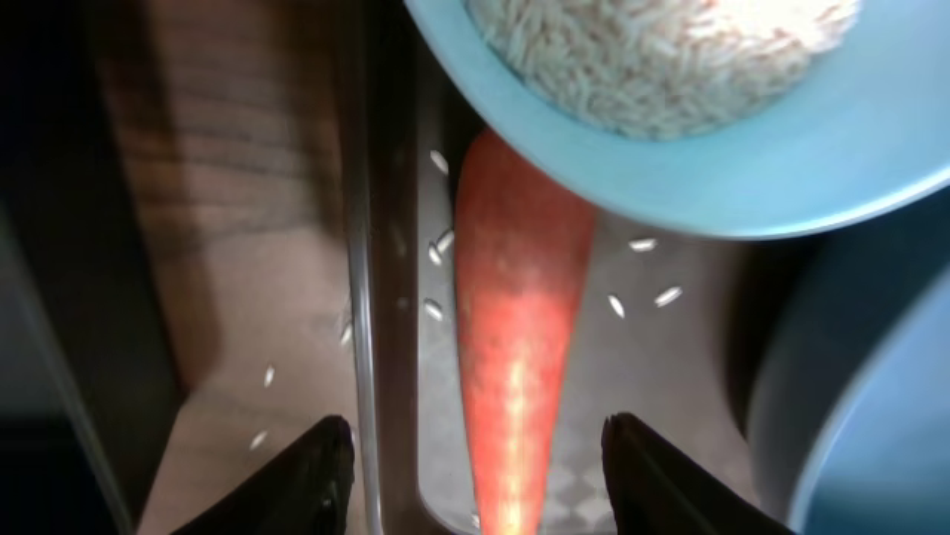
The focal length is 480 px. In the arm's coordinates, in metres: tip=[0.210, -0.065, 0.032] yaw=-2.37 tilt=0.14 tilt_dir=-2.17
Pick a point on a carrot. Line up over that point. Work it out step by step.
Carrot: pixel (526, 222)
Spot straight below the gripper: (462, 369)
Error right in the picture ≈ 0.012 m
Error up in the picture ≈ 0.038 m
Picture right, in the arm's axes = (cos(yaw), sin(yaw)) = (cos(-2.37), sin(-2.37)) = (-0.717, -0.697)
Picture up, in the arm's axes = (-sin(yaw), cos(yaw)) = (0.697, -0.717)
Move = error right · picture right + error up · picture up = 0.012 · (-0.717, -0.697) + 0.038 · (0.697, -0.717) = (0.018, -0.036) m
New position = tip + move = (0.210, -0.065) + (0.018, -0.036) = (0.228, -0.101) m
Distance to move = √(0.018² + (-0.036)²) = 0.040 m
Already lined up (within 0.02 m)? 0.040 ≥ 0.02, so no
